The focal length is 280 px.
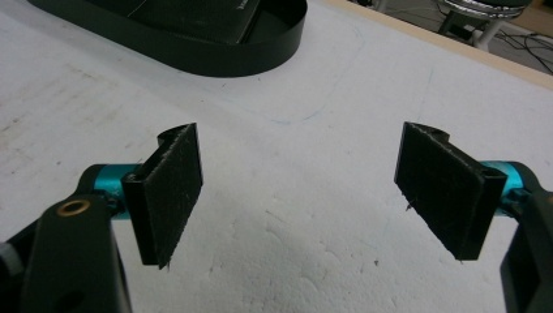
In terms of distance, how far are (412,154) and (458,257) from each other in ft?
0.118

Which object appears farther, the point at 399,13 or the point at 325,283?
the point at 399,13

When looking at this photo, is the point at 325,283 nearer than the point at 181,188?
No

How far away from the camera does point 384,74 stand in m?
0.256

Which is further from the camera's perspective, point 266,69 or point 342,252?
point 266,69

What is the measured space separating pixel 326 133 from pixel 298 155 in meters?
0.031

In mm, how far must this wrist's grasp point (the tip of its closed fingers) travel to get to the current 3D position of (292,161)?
72

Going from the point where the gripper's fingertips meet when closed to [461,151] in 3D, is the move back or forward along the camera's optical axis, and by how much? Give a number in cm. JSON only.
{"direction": "back", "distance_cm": 2.7}

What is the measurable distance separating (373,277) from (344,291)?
1.8cm

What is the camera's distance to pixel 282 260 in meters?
0.145

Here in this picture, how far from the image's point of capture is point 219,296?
132 mm

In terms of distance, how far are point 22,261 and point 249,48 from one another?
185 millimetres

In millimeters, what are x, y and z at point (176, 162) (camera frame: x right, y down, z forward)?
(-31, 2, 89)

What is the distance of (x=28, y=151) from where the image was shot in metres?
0.166

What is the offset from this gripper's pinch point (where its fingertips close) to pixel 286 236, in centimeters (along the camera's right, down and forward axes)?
(-0.3, 3.7, 4.1)

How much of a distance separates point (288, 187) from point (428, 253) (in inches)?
3.39

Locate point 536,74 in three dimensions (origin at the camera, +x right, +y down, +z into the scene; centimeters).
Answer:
(27.2, -8.5, 29.4)

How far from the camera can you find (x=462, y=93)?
0.253 meters

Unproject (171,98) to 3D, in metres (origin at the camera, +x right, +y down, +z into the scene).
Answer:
(-0.076, -0.042, 0.206)

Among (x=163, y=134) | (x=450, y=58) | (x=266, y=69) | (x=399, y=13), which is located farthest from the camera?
(x=399, y=13)

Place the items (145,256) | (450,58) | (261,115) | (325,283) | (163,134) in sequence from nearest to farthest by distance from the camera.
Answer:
(145,256) → (163,134) → (325,283) → (261,115) → (450,58)

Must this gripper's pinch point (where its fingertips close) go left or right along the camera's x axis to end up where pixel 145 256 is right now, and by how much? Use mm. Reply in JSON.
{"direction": "left", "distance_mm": 44}

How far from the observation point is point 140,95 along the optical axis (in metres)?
0.204

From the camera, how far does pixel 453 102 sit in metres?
0.243

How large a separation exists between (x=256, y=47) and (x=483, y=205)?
18.2cm

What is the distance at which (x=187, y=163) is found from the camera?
9.8cm

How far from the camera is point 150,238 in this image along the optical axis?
2.90 inches
